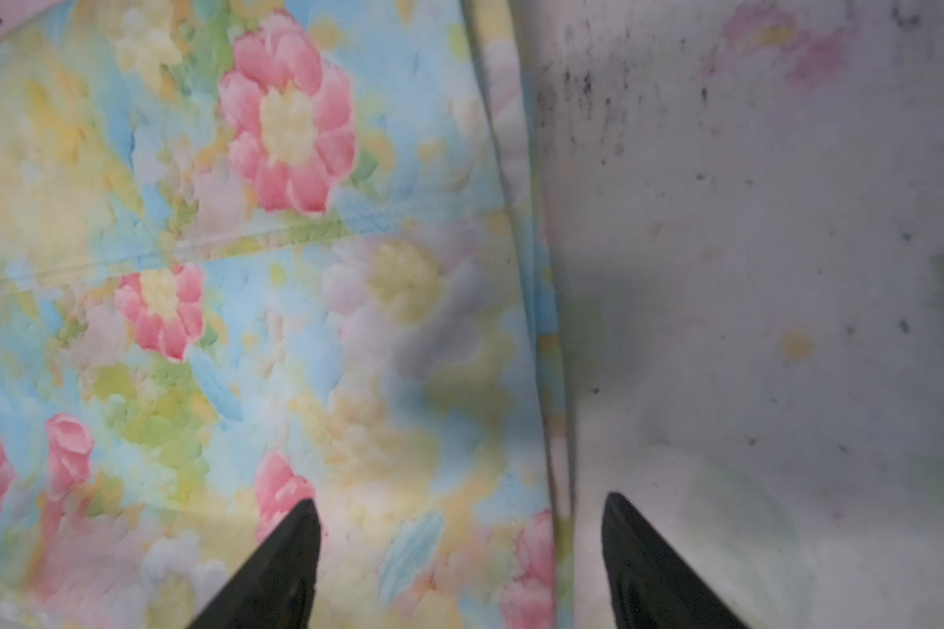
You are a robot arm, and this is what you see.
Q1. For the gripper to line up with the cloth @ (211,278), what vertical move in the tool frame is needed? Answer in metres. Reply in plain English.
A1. About 0.028 m up.

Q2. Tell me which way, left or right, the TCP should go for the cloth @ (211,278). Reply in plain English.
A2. Left, that's it.

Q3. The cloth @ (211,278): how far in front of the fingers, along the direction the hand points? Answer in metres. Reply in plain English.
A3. Around 0.061 m to go.

